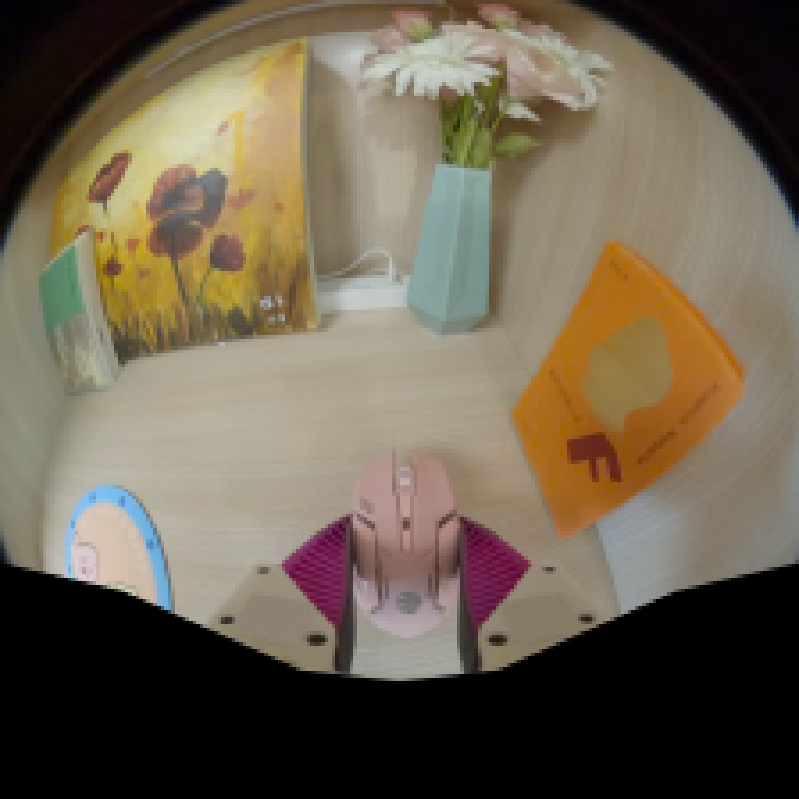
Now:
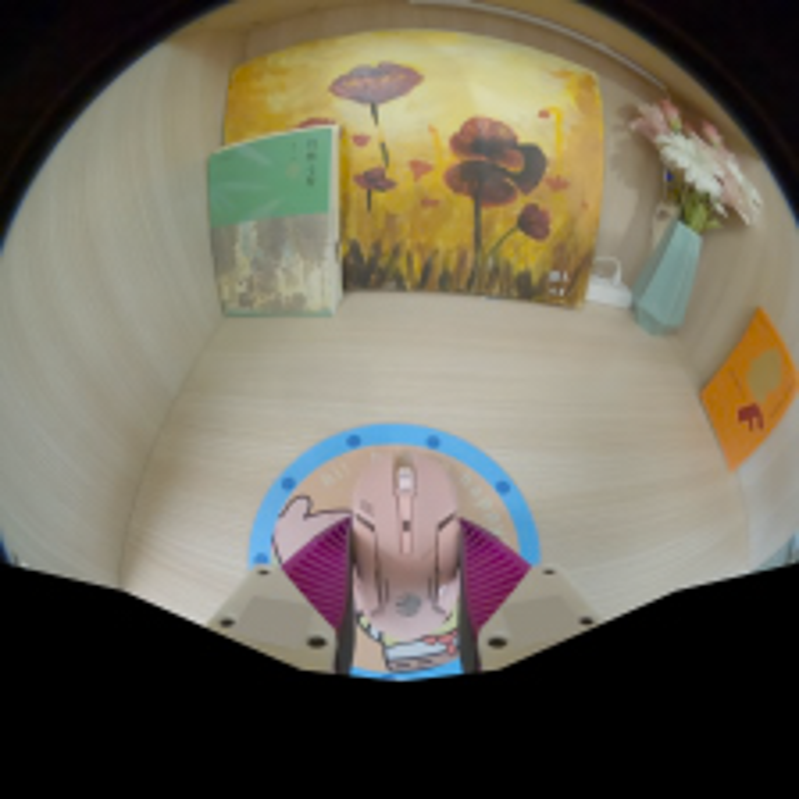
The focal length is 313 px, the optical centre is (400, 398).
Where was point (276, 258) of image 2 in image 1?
[73, 351]
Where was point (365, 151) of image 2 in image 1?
[104, 244]
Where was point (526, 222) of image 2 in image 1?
[219, 258]
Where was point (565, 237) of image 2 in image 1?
[264, 255]
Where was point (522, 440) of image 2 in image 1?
[173, 504]
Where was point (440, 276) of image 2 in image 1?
[169, 335]
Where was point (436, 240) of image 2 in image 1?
[156, 305]
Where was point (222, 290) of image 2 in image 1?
[61, 377]
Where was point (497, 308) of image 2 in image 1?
[218, 354]
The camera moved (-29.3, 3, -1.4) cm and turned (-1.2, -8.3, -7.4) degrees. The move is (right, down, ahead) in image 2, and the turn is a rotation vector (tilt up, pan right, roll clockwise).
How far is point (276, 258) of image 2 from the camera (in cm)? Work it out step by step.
In image 1: (73, 351)
Lens distortion: too large to triangulate
Depth by eye: about 32.7 cm
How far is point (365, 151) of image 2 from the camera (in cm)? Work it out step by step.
In image 1: (104, 244)
Lens distortion: too large to triangulate
Depth by eye: about 27.7 cm
